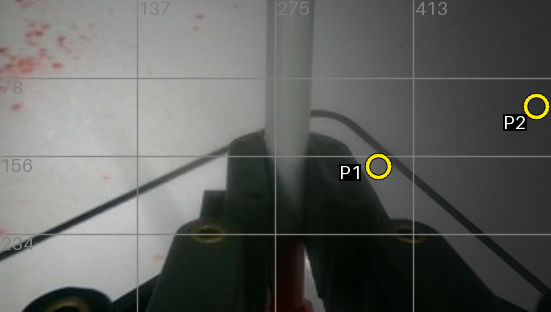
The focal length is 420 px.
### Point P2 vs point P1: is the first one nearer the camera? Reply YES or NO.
NO

